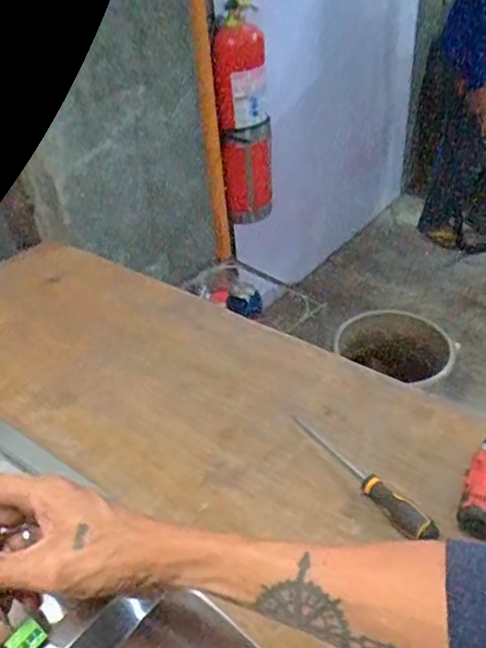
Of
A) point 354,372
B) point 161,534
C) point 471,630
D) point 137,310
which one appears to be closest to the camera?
point 471,630

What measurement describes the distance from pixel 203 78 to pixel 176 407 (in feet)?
2.86

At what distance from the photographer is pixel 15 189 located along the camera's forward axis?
124.1 centimetres

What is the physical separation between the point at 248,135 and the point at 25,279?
0.77 m

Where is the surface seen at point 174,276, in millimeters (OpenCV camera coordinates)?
(-164, -113, 1487)

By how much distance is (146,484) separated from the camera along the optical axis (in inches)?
31.44

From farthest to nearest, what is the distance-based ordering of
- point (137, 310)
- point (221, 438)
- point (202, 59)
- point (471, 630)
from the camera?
point (202, 59) > point (137, 310) > point (221, 438) > point (471, 630)

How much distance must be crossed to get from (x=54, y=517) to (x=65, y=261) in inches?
35.02

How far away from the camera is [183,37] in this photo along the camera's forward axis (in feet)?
4.36

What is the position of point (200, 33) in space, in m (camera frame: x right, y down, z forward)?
(-0.095, -0.643, 1.374)

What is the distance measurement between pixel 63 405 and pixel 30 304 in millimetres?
262

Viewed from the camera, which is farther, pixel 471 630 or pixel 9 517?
pixel 9 517

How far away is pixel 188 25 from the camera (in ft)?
4.33

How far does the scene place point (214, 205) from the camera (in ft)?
5.22

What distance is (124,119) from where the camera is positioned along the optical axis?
1288 millimetres

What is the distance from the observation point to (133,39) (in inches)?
48.46

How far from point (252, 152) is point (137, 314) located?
0.79 meters

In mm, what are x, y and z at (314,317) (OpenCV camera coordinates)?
(175, -15, 1514)

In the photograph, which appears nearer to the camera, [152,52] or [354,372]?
[354,372]

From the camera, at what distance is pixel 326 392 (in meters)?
0.89

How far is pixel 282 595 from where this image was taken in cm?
36.0

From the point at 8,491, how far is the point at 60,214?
37.10 inches
